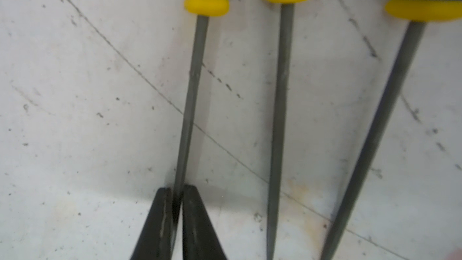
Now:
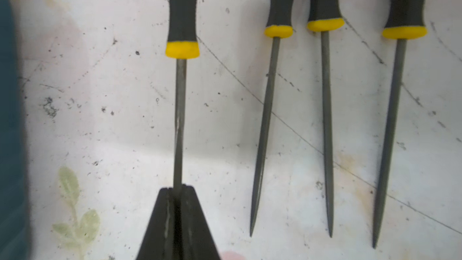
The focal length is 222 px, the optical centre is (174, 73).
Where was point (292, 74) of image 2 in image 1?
[231, 72]
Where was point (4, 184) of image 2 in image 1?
out of view
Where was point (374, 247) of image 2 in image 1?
out of view
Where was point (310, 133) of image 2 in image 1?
[251, 156]
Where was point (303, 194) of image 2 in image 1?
[236, 227]
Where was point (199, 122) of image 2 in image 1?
[92, 138]
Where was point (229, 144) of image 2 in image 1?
[137, 168]
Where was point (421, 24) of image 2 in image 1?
out of view
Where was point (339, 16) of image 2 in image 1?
out of view
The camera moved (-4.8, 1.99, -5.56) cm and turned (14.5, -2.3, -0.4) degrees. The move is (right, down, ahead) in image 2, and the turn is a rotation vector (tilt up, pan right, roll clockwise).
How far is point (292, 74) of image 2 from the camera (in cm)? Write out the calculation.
Match in image 1: (231, 72)
Lens distortion: small
Corrected for the turn = (231, 72) rotated by (-14.5, 2.3, 0.4) degrees = (242, 130)
Disparity in y = 130 − 74 = 56 px
Pixels from centre = 130 − 73 = 57 px
Depth = (focal length × move down − pixels from centre × move ahead) ÷ disparity = (222 × 1.99 − 57 × (-5.56)) ÷ 56 = (441.78 − (-316.92)) ÷ 56 = 758.7 ÷ 56 = 13.5 cm
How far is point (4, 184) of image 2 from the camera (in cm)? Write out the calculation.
Match in image 1: out of view, so can't triangulate
Depth ≈ 13.0 cm
